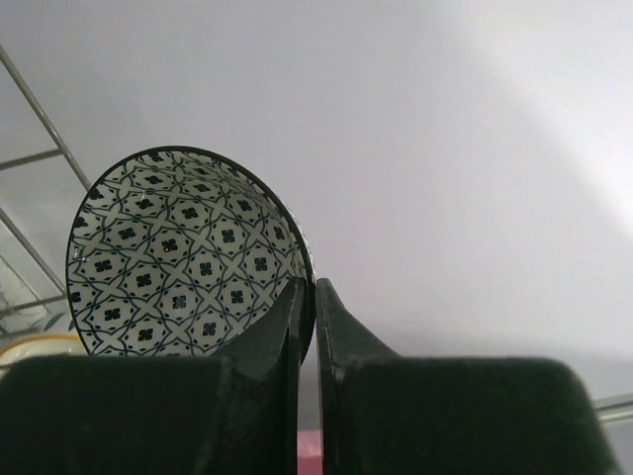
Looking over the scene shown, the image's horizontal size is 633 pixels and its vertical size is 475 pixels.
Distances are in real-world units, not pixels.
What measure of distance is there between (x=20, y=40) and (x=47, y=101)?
0.05m

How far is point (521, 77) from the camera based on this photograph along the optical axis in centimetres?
32.6

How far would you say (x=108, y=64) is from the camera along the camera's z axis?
0.32 metres

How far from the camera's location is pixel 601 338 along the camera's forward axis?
520 mm

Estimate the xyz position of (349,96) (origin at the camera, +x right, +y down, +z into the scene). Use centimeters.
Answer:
(2.6, -12.6, 33.0)

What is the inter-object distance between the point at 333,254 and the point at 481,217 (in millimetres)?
159

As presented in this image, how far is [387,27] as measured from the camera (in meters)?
0.30

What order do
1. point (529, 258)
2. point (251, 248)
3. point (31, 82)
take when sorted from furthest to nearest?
1. point (529, 258)
2. point (31, 82)
3. point (251, 248)

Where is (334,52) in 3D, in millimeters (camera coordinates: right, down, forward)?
(13, -155, 312)

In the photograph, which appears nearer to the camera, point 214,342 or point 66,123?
point 214,342

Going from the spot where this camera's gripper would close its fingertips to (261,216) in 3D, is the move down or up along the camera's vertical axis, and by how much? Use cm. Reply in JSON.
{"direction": "up", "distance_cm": 3.1}

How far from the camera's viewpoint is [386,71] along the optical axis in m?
0.32

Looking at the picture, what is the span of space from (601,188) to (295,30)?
338mm

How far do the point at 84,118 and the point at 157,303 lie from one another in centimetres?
24.3

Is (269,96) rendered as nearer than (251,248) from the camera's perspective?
No

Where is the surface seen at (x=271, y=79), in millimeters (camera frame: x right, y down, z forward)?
(-40, -137, 322)

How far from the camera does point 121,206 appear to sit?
17.4cm

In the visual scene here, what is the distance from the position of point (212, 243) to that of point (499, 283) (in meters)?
0.38

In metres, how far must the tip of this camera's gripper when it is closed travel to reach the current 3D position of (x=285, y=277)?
0.03

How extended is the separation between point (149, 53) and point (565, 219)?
43.1 cm

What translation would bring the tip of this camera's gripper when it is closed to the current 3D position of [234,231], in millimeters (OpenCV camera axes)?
(-36, -24, 33)

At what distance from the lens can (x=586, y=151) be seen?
36.5 centimetres

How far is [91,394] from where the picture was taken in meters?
0.03

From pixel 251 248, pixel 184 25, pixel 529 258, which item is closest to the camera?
pixel 251 248

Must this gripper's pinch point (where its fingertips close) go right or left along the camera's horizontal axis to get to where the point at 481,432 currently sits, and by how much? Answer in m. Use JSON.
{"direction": "right", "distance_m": 0.017}

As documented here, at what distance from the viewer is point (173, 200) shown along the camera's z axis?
0.584ft

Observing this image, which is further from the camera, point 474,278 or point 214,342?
point 474,278
